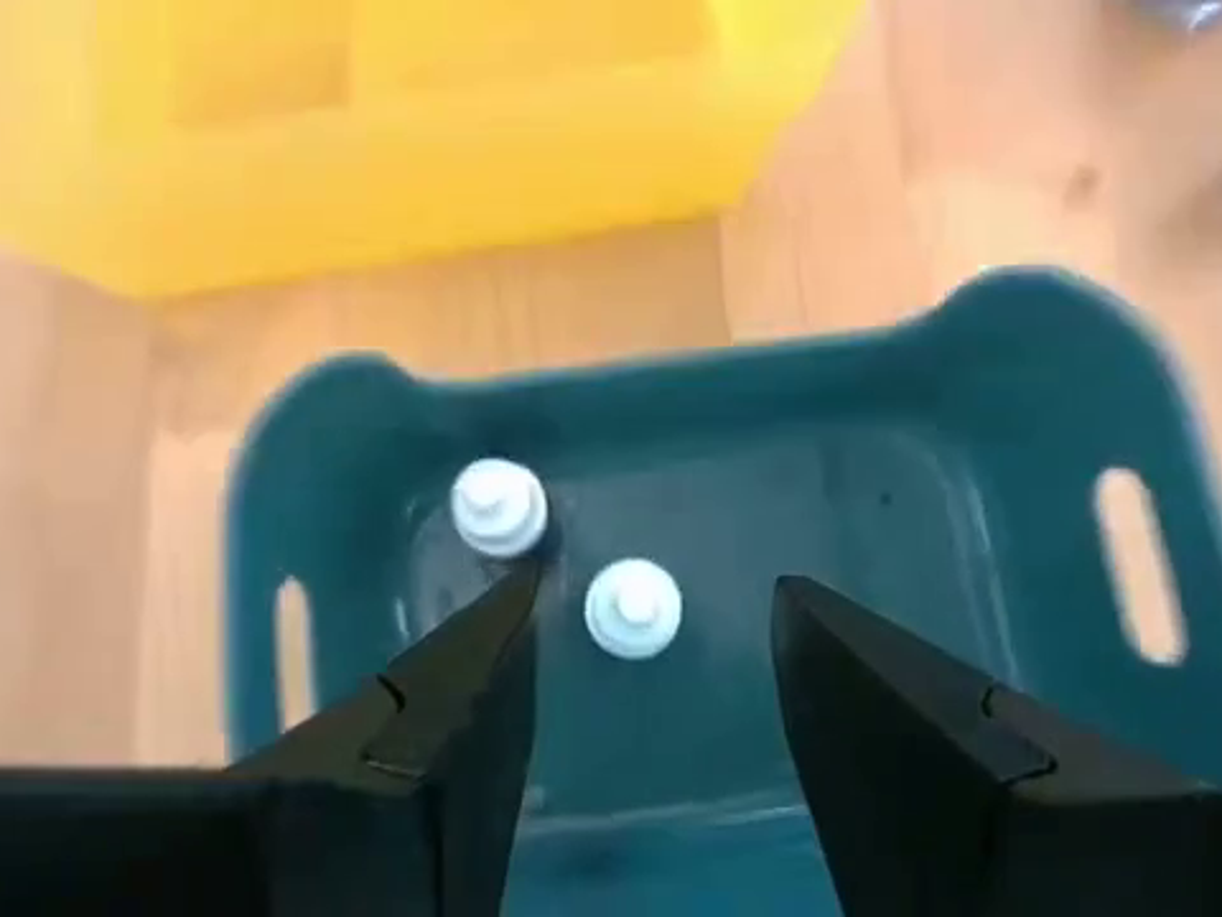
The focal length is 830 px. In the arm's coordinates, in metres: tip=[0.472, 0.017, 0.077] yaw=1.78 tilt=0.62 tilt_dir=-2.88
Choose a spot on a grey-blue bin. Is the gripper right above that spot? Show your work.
Grey-blue bin: pixel (1029, 383)
Spot straight below the gripper: (646, 628)
Offset right in the image ≈ 0.073 m
Offset up in the image ≈ 0.045 m
Image right, in the arm's axes = (cos(yaw), sin(yaw)) = (cos(1.78), sin(1.78)) = (-0.208, 0.978)
Image up, in the arm's axes = (-sin(yaw), cos(yaw)) = (-0.978, -0.208)
Move = offset right × image right + offset up × image up = 0.073 × (-0.208, 0.978) + 0.045 × (-0.978, -0.208) = (-0.059, 0.062) m
Goal = tip + move = (0.472, 0.017) + (-0.059, 0.062) = (0.413, 0.079) m
Length of the move = √((-0.059)² + 0.062²) = 0.086 m
Lined up (within 0.02 m)? 0.086 ≥ 0.02, so no
